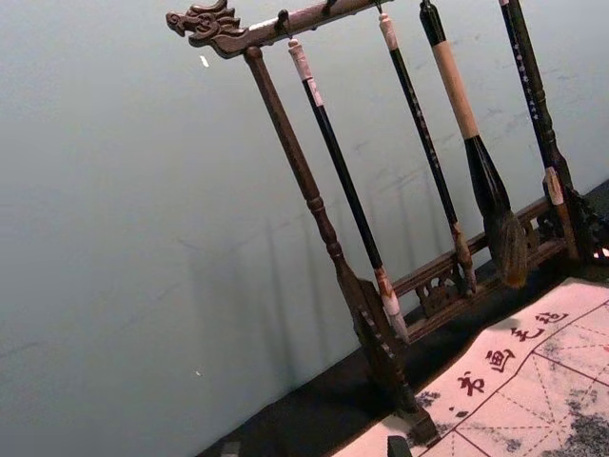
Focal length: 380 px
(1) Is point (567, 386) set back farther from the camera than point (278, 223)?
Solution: No
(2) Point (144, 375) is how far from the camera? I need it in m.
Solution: 0.293 metres, roughly.
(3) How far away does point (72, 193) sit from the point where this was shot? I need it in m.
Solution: The depth is 0.269 metres.
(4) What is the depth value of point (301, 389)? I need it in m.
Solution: About 0.305 metres from the camera.
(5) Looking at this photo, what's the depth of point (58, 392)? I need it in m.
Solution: Close to 0.277 metres.
